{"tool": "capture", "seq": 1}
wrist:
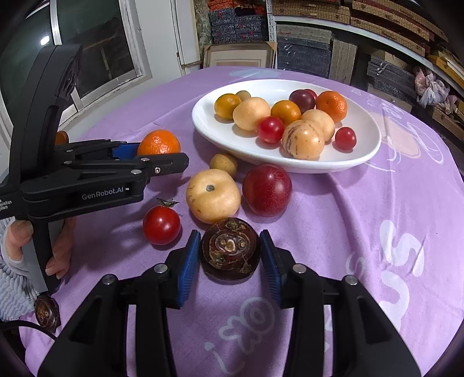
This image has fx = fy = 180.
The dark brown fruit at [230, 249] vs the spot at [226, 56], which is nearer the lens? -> The dark brown fruit at [230, 249].
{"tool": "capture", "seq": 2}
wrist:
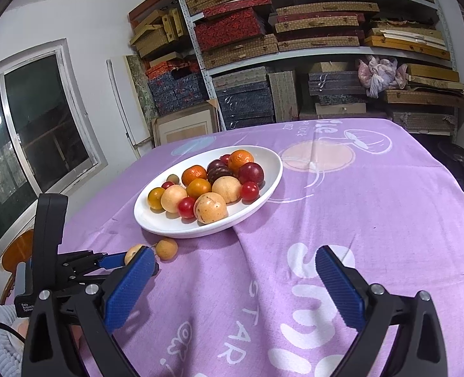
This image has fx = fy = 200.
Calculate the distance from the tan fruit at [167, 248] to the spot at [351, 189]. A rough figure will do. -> Approx. 27 cm.
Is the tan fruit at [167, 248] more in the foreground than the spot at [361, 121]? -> Yes.
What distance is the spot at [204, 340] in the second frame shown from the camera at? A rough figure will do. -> Approx. 13 cm.
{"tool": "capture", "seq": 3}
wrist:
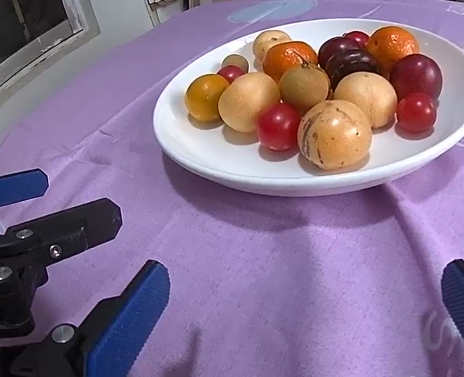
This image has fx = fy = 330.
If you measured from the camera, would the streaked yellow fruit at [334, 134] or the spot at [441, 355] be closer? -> The spot at [441, 355].
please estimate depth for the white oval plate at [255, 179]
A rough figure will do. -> Approx. 16 cm.
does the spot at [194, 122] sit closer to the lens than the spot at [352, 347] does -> No.
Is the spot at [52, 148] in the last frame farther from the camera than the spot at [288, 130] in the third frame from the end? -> Yes.
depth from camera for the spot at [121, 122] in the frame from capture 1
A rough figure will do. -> Approx. 33 cm.
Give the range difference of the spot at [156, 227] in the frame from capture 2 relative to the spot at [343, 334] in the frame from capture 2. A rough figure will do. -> Approx. 17 cm.
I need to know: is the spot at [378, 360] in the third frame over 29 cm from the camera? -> No.
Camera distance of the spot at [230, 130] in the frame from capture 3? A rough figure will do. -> Approx. 25 cm.
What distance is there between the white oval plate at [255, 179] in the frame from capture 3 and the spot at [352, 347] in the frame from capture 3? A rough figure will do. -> Approx. 9 cm.
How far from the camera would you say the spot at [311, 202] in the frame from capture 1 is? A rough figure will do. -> Approx. 15 cm.
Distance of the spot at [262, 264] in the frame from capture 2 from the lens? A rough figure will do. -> Approx. 18 cm.
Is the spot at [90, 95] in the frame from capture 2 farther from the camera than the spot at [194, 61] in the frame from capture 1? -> No.
